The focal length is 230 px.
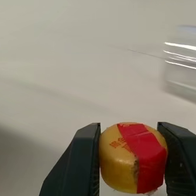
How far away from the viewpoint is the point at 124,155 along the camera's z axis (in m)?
0.075

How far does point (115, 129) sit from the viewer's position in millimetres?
89

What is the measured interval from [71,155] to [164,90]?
0.696 feet

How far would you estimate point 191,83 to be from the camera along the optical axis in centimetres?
25.8

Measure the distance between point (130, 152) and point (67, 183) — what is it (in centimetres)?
2.5

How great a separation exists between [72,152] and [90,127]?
0.019 meters

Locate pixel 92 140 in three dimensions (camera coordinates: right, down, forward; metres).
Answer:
(-0.002, 0.014, 0.077)

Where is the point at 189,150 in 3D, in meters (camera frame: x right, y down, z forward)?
(0.029, 0.017, 0.070)

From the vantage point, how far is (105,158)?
79 millimetres

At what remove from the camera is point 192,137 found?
0.076 metres

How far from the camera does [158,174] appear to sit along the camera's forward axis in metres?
0.077

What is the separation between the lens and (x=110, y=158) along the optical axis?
77 mm

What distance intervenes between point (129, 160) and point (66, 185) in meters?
0.023

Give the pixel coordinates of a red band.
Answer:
(151,159)

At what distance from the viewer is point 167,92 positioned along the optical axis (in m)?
0.260
